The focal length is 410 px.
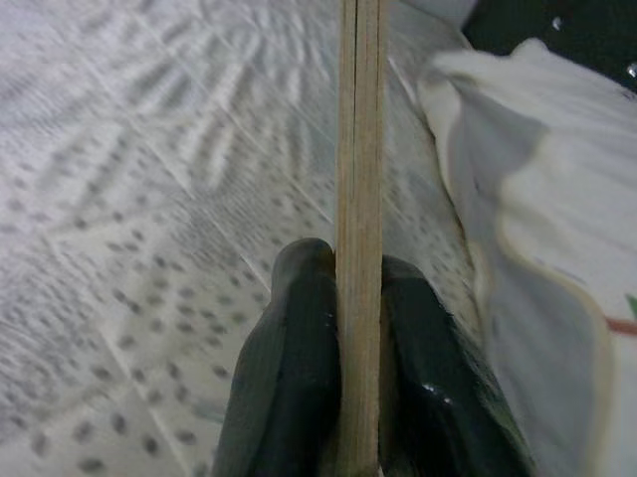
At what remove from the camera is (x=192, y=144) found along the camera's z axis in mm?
329

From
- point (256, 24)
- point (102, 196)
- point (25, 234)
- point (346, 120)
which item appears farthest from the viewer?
point (256, 24)

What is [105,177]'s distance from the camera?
266 millimetres

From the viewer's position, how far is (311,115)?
45.2 centimetres

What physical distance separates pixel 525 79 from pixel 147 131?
0.392m

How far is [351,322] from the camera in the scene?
6.8cm

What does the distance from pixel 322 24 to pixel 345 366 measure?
756 mm

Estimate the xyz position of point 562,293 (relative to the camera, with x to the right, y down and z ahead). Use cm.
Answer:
(15.5, 3.7, 25.8)

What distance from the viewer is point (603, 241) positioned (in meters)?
0.263

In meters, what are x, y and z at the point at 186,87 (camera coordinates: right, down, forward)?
(-0.128, -0.142, 0.383)

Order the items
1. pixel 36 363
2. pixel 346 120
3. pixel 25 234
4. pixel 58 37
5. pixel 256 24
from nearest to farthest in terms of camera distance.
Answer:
1. pixel 346 120
2. pixel 36 363
3. pixel 25 234
4. pixel 58 37
5. pixel 256 24

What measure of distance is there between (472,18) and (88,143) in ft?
3.939

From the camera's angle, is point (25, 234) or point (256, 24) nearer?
point (25, 234)

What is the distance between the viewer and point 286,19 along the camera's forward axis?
0.641 m

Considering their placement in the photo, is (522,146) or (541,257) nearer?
(541,257)

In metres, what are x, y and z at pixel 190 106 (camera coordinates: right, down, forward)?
(-0.119, -0.118, 0.365)

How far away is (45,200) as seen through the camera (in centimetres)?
23.5

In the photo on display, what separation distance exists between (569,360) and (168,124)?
1.096 feet

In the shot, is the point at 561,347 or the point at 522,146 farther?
the point at 522,146

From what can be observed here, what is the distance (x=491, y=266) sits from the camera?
332mm

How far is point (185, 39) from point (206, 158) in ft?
0.697

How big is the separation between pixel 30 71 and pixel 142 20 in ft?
0.571

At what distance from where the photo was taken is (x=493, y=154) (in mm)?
384
